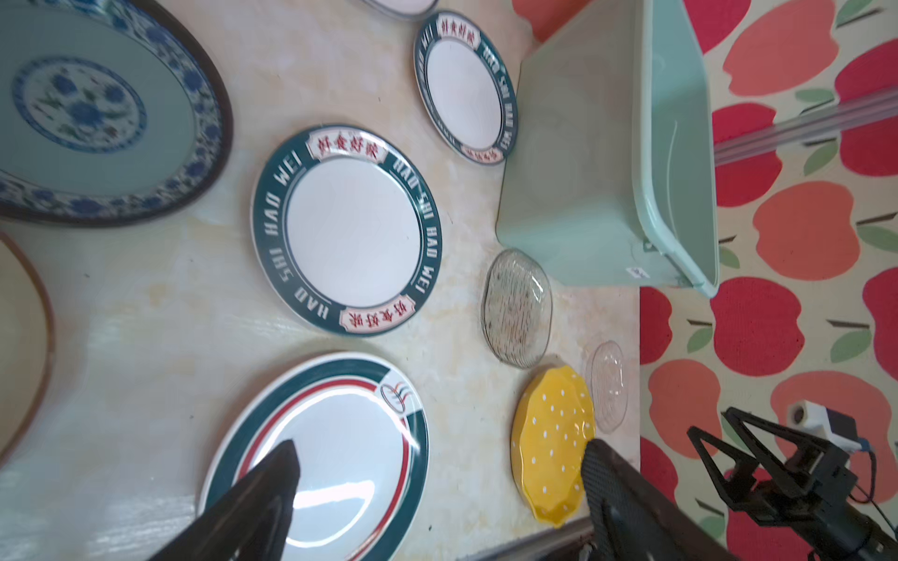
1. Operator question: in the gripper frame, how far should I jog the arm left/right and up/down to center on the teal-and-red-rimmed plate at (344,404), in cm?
8.5 to the left; 13.5 down
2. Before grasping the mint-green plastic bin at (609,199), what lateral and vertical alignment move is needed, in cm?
17.2 to the right; 0.9 up
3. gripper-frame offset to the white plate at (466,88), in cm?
3.8 to the right; 10.8 up; 41.8 forward
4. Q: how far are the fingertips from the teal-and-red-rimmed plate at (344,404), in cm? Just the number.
21.4
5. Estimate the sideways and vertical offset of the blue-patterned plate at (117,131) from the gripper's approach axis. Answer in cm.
20.4 to the left; 7.4 up
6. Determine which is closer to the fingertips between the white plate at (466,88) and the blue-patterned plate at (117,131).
blue-patterned plate
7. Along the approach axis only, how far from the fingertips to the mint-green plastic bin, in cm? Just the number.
24.9
